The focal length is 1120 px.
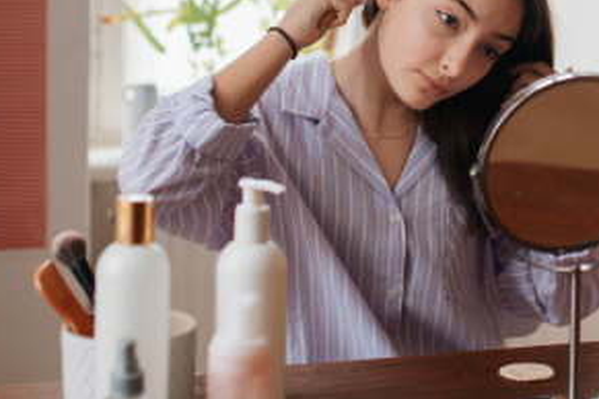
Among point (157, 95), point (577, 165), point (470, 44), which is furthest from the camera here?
point (157, 95)

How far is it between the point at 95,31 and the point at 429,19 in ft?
4.68

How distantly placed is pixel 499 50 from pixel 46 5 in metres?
1.10

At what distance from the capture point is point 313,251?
4.82 feet

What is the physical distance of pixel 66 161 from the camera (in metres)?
2.22

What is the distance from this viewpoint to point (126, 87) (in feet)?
7.96

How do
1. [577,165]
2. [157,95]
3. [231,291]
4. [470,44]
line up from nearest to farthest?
[231,291]
[577,165]
[470,44]
[157,95]

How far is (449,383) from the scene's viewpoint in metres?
1.17

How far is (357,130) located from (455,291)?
0.25 metres

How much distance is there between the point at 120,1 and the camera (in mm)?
2611

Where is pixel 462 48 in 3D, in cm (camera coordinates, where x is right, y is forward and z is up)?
(19, 131, 18)

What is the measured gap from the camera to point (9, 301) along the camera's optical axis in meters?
2.26

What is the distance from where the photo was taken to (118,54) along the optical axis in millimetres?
2638

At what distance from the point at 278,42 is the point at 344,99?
0.20m

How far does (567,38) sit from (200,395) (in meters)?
1.52

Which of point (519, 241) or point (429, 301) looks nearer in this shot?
point (519, 241)

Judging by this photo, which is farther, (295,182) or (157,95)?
(157,95)

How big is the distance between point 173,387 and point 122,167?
472mm

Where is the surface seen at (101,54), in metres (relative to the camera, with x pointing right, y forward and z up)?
(-0.45, 2.63, 0.34)

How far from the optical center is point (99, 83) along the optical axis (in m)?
2.64

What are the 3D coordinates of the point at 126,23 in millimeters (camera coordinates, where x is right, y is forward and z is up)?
(-400, 2648, 411)

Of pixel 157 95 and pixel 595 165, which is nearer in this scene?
pixel 595 165

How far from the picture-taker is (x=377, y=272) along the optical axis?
1.49 meters
